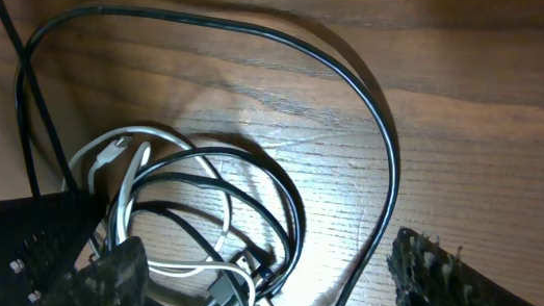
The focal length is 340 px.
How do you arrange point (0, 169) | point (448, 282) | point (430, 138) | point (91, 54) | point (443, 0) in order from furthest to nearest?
point (0, 169), point (91, 54), point (430, 138), point (443, 0), point (448, 282)

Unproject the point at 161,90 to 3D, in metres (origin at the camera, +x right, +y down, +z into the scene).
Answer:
(-0.060, -0.034, 0.181)

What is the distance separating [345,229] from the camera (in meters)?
0.184

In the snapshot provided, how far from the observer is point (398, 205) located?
17.3 centimetres

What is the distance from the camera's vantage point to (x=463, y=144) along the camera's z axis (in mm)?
156

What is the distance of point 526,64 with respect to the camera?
0.139 metres

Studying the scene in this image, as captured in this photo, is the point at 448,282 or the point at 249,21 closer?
the point at 448,282

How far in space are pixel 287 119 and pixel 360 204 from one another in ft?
0.192

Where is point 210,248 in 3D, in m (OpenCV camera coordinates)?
(-0.037, 0.058, 0.205)

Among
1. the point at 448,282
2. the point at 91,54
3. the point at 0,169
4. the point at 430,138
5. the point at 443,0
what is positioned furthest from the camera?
the point at 0,169

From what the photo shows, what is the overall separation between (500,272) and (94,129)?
0.776 feet

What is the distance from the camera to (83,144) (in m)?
0.207

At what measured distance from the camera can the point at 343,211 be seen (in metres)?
0.181

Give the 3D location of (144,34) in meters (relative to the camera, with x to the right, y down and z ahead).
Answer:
(-0.067, -0.062, 0.173)

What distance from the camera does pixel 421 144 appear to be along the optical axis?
0.524 ft

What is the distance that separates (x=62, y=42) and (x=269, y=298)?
0.195 meters

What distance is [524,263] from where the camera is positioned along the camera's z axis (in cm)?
16.8

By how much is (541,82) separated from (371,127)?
0.069 metres

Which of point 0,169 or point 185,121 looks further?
point 0,169

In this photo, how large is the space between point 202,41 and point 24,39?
11.4 centimetres

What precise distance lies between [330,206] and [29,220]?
0.152 meters

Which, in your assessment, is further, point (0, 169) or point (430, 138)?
point (0, 169)

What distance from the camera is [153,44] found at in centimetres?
17.3
